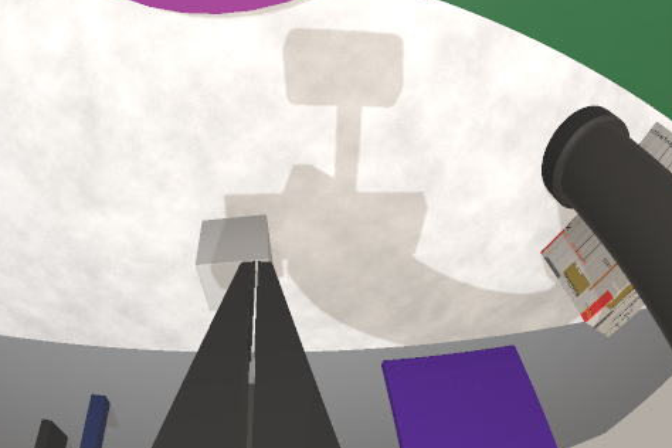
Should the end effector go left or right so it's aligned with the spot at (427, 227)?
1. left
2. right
2.
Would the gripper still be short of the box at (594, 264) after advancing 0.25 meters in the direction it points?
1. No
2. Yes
1.
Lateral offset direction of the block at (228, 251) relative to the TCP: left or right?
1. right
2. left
2.
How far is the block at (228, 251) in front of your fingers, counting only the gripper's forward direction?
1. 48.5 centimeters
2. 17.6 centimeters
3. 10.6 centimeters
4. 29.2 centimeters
3.
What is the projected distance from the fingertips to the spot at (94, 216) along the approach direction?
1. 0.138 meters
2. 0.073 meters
1.
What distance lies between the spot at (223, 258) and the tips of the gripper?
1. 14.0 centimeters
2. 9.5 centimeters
1.
